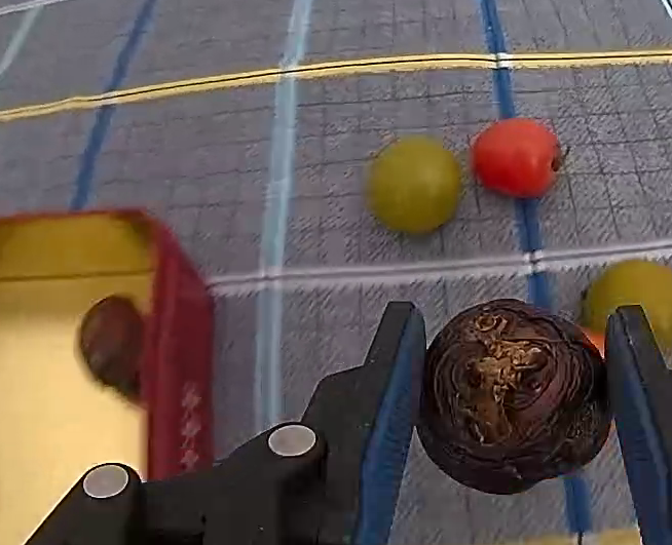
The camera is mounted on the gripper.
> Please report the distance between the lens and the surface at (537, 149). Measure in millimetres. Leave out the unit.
226
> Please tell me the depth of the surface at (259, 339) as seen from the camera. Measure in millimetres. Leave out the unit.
241
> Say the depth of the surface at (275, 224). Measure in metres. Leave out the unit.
0.263
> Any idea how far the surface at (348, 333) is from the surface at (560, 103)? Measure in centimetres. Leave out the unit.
14.2
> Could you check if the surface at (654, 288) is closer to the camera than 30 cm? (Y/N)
Y.
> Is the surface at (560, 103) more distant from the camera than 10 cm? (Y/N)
Y.
